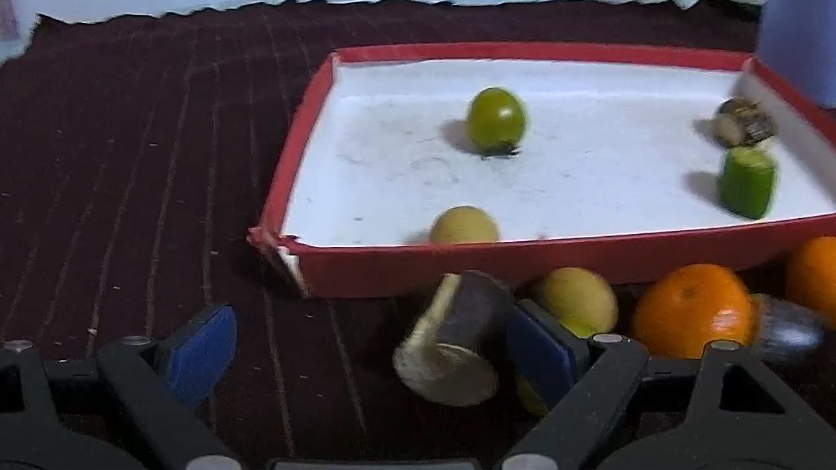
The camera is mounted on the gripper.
If a loop walks image rows from top to bottom, which of the green round fruit near (x=495, y=116) or the yellow fruit near (x=580, y=299) does it hit first?

the green round fruit

With one ping from a sonar on the camera, would it pick up the echo off the yellow fruit near (x=580, y=299) after the one off the green round fruit near (x=495, y=116)?

no

Hit the yellow fruit near (x=580, y=299) sideways toward the farthest side edge of the frame. Which way is that, left or right?

left

Viewed in portrait after a clockwise quarter-turn, does the yellow fruit near (x=580, y=299) lie toward the top or bottom?

bottom

Suppose a leash fixed at the camera lets a toy go as far as the yellow fruit near (x=580, y=299) at most. Could the toy get to the green round fruit near (x=495, y=116)?

no

